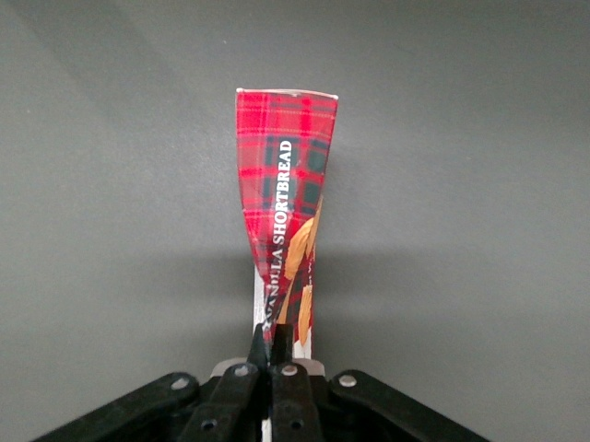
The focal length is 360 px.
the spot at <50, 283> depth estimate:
0.251m.
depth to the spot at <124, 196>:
0.251m.
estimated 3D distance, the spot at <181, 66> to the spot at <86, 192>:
0.111m.
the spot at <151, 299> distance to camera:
0.254m.
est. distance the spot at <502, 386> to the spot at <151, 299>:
0.266m.
